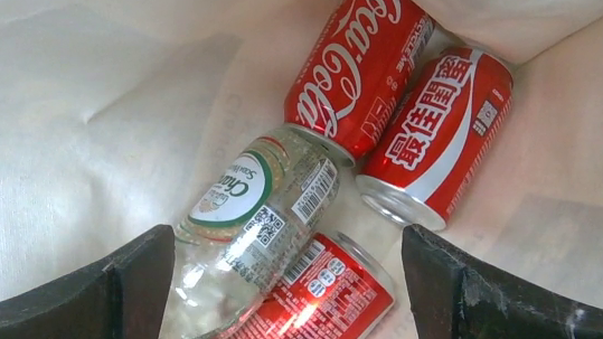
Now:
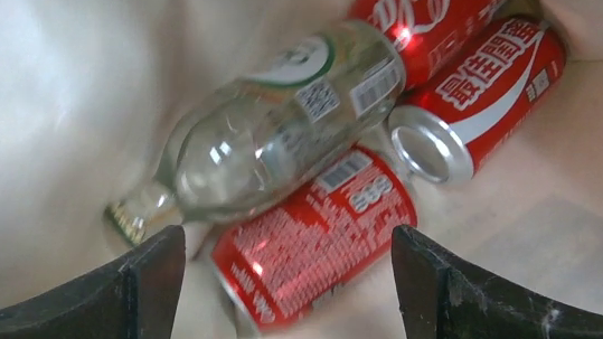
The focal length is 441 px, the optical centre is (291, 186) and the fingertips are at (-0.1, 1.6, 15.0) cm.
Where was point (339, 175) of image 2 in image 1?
[298, 267]
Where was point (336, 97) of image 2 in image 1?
[281, 217]
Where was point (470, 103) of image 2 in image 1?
[419, 160]
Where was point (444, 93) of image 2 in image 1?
[393, 156]
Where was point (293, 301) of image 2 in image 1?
out of view
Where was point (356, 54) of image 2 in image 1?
[291, 168]
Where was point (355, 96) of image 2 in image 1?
[297, 210]
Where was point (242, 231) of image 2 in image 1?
out of view
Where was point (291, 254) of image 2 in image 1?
out of view
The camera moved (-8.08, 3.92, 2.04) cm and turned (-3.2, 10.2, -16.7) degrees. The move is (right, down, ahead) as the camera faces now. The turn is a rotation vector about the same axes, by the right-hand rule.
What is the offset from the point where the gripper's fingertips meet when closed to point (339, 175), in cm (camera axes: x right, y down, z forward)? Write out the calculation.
Same point in image 1: (298, 267)
Lens distortion: small
Corrected for the turn = (298, 267) rotated by (3.2, -10.2, 16.7) degrees = (200, 230)
Shift in x = 200 − 339 = -139 px
Pixels from centre = 200 − 291 = -91 px
Depth = (focal length × move right − pixels from centre × move ahead) ÷ shift = (441 × (-8.08) − (-91) × 2.04) ÷ (-139) = (-3563.28 − (-185.64)) ÷ (-139) = -3377.64 ÷ (-139) = 24.3 cm
Right of the camera = (x − centre x) × depth ÷ focal length = (339 − 291) × 24.3 ÷ 441 = 2.6 cm
Down from the camera = (y − centre y) × depth ÷ focal length = (175 − 186) × 24.3 ÷ 441 = -0.6 cm
Offset = (right, down, depth) − fingertips = (2.6, -0.6, 24.3) − (-0.1, 1.6, 15.0) = (2.7, -2.2, 9.3) cm
Between the fingers? no
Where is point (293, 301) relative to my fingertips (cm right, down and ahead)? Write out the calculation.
Same point in image 1: out of view, so can't triangulate
Depth by eye ≈ 22.3 cm
Right of the camera = (x − centre x) × depth ÷ focal length = (293 − 291) × 22.3 ÷ 441 = 0.1 cm
Down from the camera = (y − centre y) × depth ÷ focal length = (301 − 186) × 22.3 ÷ 441 = 5.8 cm
Offset = (right, down, depth) − fingertips = (0.1, 5.8, 22.3) − (-0.1, 1.6, 15.0) = (0.2, 4.2, 7.3) cm
Between the fingers? no
